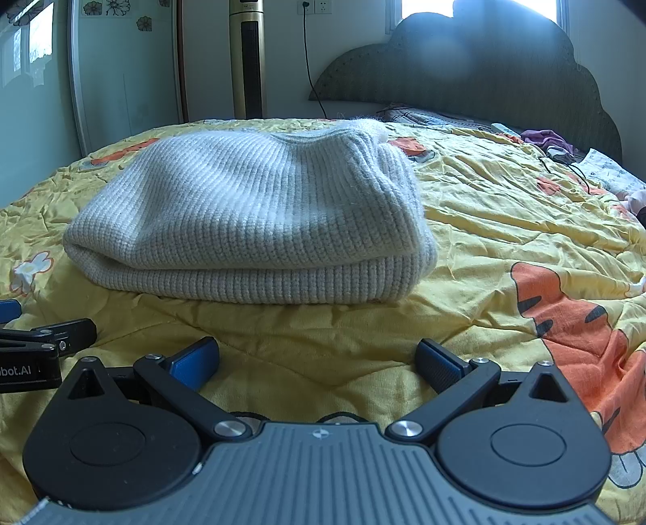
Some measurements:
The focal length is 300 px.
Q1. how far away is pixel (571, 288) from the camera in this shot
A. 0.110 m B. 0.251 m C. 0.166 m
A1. C

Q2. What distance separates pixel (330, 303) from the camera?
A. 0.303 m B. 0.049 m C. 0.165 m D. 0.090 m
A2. C

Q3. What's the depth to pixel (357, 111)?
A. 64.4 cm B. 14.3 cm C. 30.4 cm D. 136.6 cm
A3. D

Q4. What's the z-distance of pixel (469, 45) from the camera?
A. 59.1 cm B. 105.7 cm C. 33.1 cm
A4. B

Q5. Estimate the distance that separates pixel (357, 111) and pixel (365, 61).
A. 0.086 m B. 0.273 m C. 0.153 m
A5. B

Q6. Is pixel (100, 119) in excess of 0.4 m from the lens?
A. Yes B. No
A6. A

